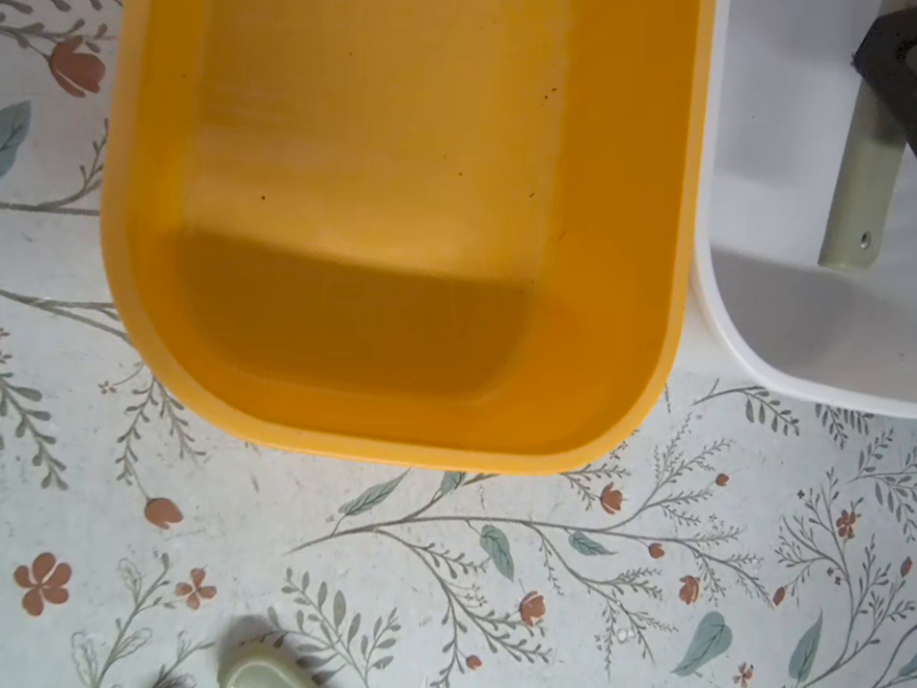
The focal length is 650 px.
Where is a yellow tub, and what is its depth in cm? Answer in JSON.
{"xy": [408, 117], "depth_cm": 22.7}
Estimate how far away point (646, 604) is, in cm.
27.1
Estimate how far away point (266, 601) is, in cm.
22.0
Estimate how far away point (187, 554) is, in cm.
21.2
